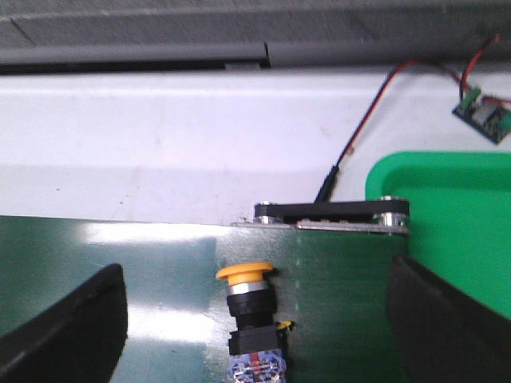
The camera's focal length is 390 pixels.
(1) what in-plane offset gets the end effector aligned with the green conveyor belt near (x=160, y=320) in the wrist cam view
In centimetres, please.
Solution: left by 6.8, down by 11.7
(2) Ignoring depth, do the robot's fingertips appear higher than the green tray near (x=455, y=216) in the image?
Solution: no
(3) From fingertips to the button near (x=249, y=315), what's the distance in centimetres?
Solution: 15.1
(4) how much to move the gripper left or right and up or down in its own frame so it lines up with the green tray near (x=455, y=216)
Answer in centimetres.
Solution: right by 16.8, down by 7.5
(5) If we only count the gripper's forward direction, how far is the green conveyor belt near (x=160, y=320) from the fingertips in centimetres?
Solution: 12.7
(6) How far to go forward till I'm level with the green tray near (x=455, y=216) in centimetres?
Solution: 20.9
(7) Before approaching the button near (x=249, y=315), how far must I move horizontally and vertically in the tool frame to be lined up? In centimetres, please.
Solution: left by 0.6, down by 10.1
